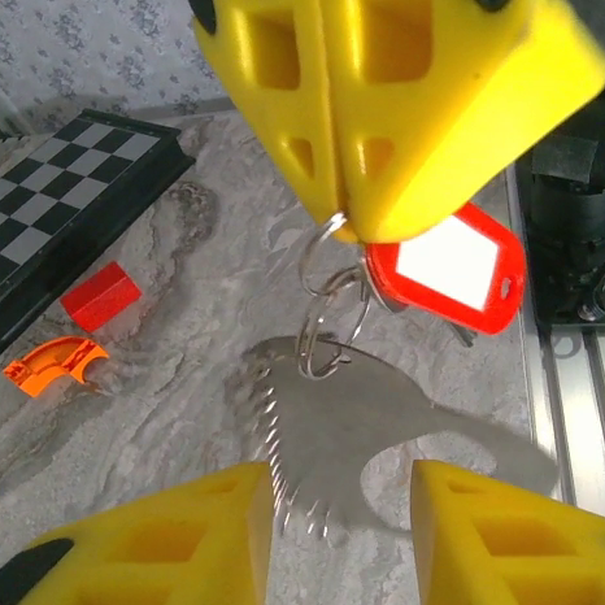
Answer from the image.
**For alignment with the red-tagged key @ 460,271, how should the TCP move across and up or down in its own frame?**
0.9 inches right, then 1.4 inches up.

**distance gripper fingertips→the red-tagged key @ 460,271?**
1.8 inches.

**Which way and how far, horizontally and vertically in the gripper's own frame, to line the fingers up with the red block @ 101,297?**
8.3 inches left, then 4.8 inches down.

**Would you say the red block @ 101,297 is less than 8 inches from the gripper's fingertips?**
No.

